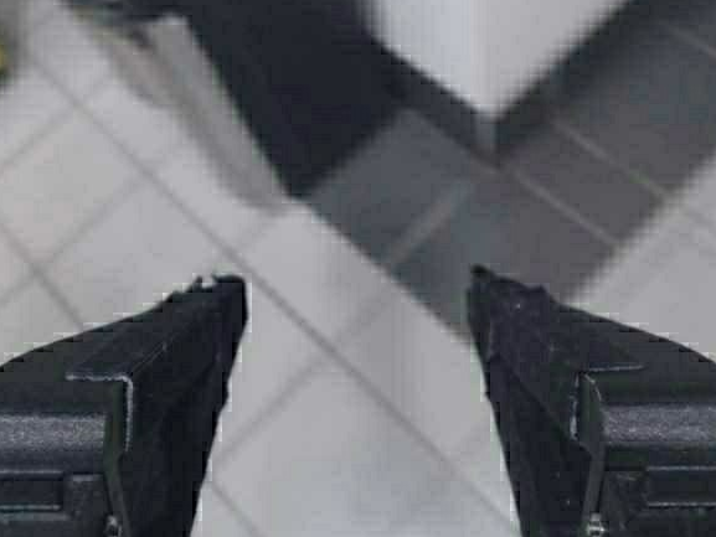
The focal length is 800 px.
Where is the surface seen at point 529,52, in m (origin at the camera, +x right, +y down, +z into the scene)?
(0.261, -0.331, 1.208)

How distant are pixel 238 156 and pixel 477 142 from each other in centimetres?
39.2

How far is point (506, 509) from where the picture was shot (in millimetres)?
1177

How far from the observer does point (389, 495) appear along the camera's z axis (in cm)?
122.7

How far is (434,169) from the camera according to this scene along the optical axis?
1427mm

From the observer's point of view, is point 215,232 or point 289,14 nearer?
point 289,14

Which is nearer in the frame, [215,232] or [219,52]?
[219,52]

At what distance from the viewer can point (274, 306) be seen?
1.398 m

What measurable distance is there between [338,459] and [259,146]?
512 millimetres

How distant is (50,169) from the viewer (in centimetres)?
165.1

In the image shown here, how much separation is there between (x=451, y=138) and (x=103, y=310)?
0.701m

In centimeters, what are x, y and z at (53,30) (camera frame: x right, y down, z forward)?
(-68.3, -53.7, 180.7)

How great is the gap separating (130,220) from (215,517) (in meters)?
0.594

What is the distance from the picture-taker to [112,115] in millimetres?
1666

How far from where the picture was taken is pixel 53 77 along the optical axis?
5.750 feet

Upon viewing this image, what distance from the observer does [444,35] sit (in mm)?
1106

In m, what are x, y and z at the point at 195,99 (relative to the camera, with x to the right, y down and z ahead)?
(-0.229, -0.239, 1.133)

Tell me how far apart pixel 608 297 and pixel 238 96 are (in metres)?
0.653

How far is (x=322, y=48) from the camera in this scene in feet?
3.994

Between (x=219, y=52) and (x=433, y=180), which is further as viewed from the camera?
(x=433, y=180)

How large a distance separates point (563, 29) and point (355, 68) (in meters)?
0.337
